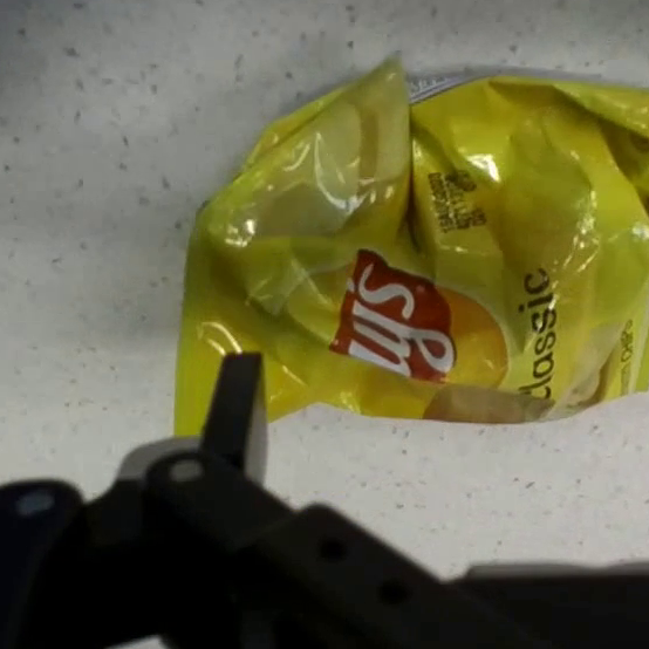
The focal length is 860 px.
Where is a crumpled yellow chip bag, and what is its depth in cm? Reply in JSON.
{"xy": [444, 260], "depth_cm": 23.0}
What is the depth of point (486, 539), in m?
0.360
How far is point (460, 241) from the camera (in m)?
0.229
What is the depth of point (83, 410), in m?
0.320
